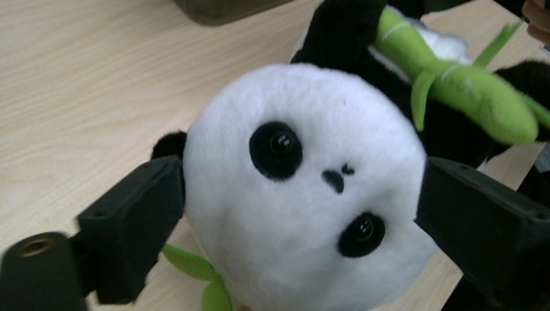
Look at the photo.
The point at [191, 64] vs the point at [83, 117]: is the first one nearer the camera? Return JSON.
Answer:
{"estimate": false}
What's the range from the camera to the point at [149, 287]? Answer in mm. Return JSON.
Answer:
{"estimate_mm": 169}
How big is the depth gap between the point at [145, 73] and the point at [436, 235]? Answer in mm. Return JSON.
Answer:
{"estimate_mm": 160}
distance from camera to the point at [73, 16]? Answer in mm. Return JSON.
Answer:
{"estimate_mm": 256}
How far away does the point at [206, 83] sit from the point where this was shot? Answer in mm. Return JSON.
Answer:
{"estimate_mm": 249}
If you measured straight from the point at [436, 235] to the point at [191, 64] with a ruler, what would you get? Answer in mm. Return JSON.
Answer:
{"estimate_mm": 239}
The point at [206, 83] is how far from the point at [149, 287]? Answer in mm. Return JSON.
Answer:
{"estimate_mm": 165}
